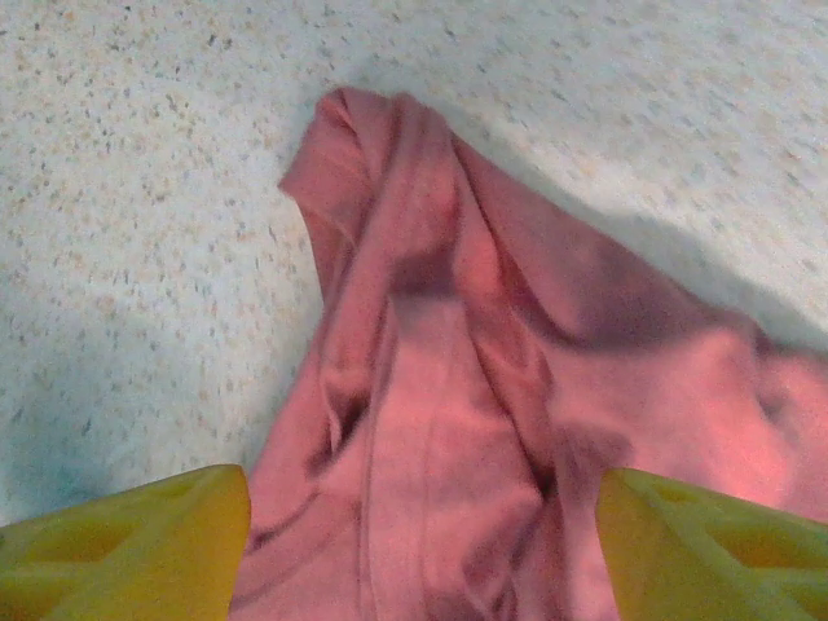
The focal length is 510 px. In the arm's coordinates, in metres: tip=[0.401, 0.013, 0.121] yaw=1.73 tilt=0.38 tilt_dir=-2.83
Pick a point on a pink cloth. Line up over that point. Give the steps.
Pink cloth: at (498, 359)
Where the gripper would land: (436, 393)
Gap right in the image: about 0.022 m
Gap up in the image: about 0.009 m
Image right, in the arm's axes = (cos(yaw), sin(yaw)) = (cos(1.73), sin(1.73)) = (-0.159, 0.987)
Image up, in the arm's axes = (-sin(yaw), cos(yaw)) = (-0.987, -0.159)
Move = gap right * image right + gap up * image up = 0.022 * (-0.159, 0.987) + 0.009 * (-0.987, -0.159) = (-0.012, 0.020) m
Target = tip + move = (0.401, 0.013) + (-0.012, 0.020) = (0.389, 0.033) m
Length of the move = sqrt((-0.012)^2 + 0.020^2) = 0.023 m
Lined up before the move (within 0.02 m)? 0.023 >= 0.02, so no
